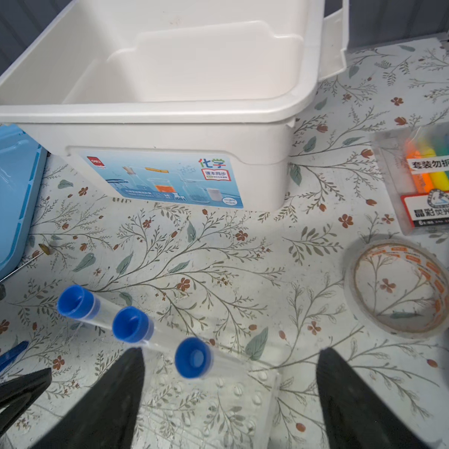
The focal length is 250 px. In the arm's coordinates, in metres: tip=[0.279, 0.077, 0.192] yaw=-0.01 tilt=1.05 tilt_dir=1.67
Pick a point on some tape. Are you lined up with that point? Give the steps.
Tape: pixel (437, 287)
Going straight down, the gripper lands at: (262, 379)
Error right in the image ≈ 0.175 m
Error up in the image ≈ 0.068 m
Image right, in the arm's axes = (cos(yaw), sin(yaw)) = (cos(-0.01), sin(-0.01)) = (1.000, -0.010)
Image up, in the arm's axes = (-sin(yaw), cos(yaw)) = (0.010, 1.000)
Move = error right × image right + error up × image up = 0.175 × (1.000, -0.010) + 0.068 × (0.010, 1.000) = (0.176, 0.066) m
New position = tip + move = (0.279, 0.077) + (0.176, 0.066) = (0.455, 0.143) m
Distance to move = √(0.176² + 0.066²) = 0.188 m
Lined up (within 0.02 m)? 0.188 ≥ 0.02, so no
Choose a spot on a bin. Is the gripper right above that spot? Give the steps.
Bin: pixel (137, 112)
Going straight down, the gripper lands at: (262, 379)
Error right in the image ≈ -0.070 m
Error up in the image ≈ 0.160 m
Image right, in the arm's axes = (cos(yaw), sin(yaw)) = (cos(-0.01), sin(-0.01)) = (1.000, -0.010)
Image up, in the arm's axes = (-sin(yaw), cos(yaw)) = (0.010, 1.000)
Move = error right × image right + error up × image up = -0.070 × (1.000, -0.010) + 0.160 × (0.010, 1.000) = (-0.068, 0.161) m
New position = tip + move = (0.279, 0.077) + (-0.068, 0.161) = (0.211, 0.238) m
Distance to move = √((-0.068)² + 0.161²) = 0.175 m
Lined up (within 0.02 m)? 0.175 ≥ 0.02, so no
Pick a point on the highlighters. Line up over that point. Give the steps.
Highlighters: pixel (444, 163)
Going straight down, the gripper lands at: (262, 379)
Error right in the image ≈ 0.230 m
Error up in the image ≈ 0.197 m
Image right, in the arm's axes = (cos(yaw), sin(yaw)) = (cos(-0.01), sin(-0.01)) = (1.000, -0.010)
Image up, in the arm's axes = (-sin(yaw), cos(yaw)) = (0.010, 1.000)
Move = error right × image right + error up × image up = 0.230 × (1.000, -0.010) + 0.197 × (0.010, 1.000) = (0.232, 0.195) m
New position = tip + move = (0.279, 0.077) + (0.232, 0.195) = (0.511, 0.272) m
Distance to move = √(0.232² + 0.195²) = 0.303 m
Lined up before moving (within 0.02 m)? 0.303 ≥ 0.02, so no
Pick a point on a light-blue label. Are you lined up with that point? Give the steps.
Light-blue label: pixel (164, 180)
Going straight down, the gripper lands at: (262, 379)
Error right in the image ≈ -0.095 m
Error up in the image ≈ 0.188 m
Image right, in the arm's axes = (cos(yaw), sin(yaw)) = (cos(-0.01), sin(-0.01)) = (1.000, -0.010)
Image up, in the arm's axes = (-sin(yaw), cos(yaw)) = (0.010, 1.000)
Move = error right × image right + error up × image up = -0.095 × (1.000, -0.010) + 0.188 × (0.010, 1.000) = (-0.093, 0.189) m
New position = tip + move = (0.279, 0.077) + (-0.093, 0.189) = (0.186, 0.266) m
Distance to move = √((-0.093)² + 0.189²) = 0.211 m
Lined up (within 0.02 m)? 0.211 ≥ 0.02, so no
